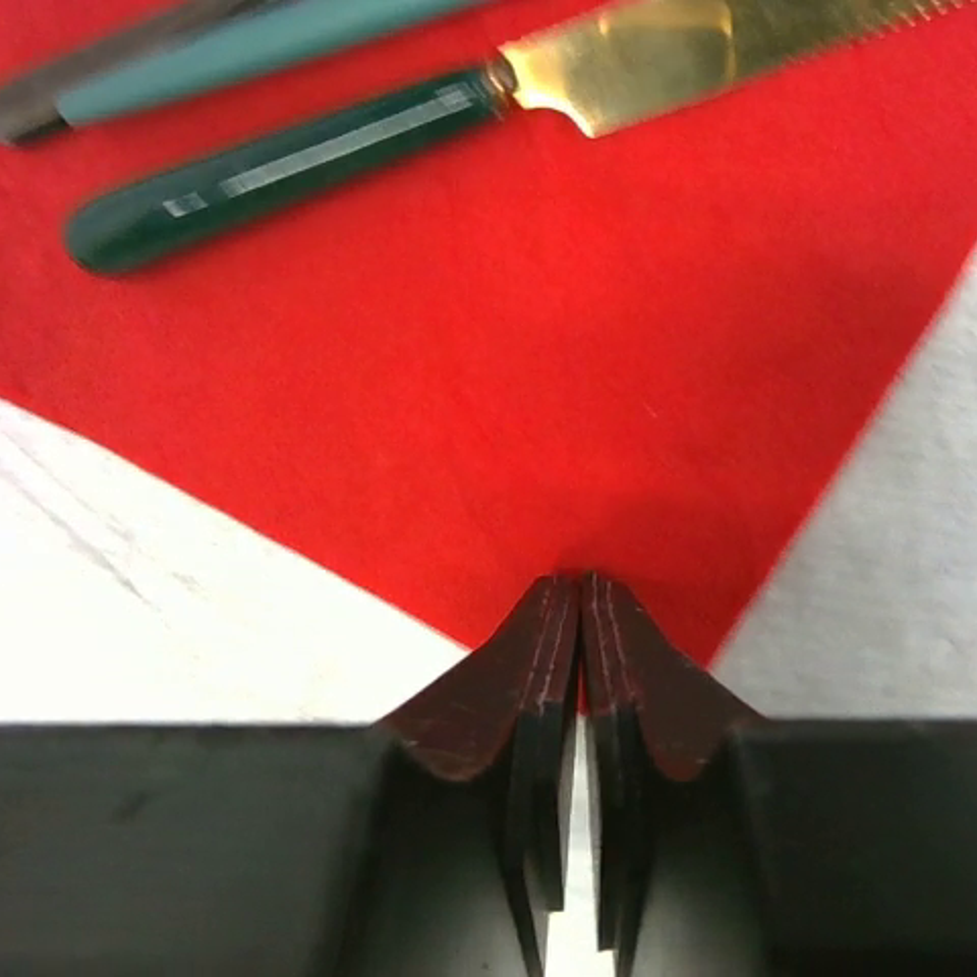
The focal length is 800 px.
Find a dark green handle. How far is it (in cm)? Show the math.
Location: (167, 212)
Endpoints: (269, 135), (296, 201)
Apparent span = sqrt((296 - 269)^2 + (201 - 135)^2) = 71 px
True span ≈ 1.1 cm
Depth = focal length * true span / apparent span = 800 * 1.1 / 71 = 12.4 cm
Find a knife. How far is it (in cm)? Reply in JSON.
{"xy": [619, 66], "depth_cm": 12.7}
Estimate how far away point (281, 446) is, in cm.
15.3
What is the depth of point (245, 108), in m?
0.14
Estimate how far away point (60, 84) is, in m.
0.14
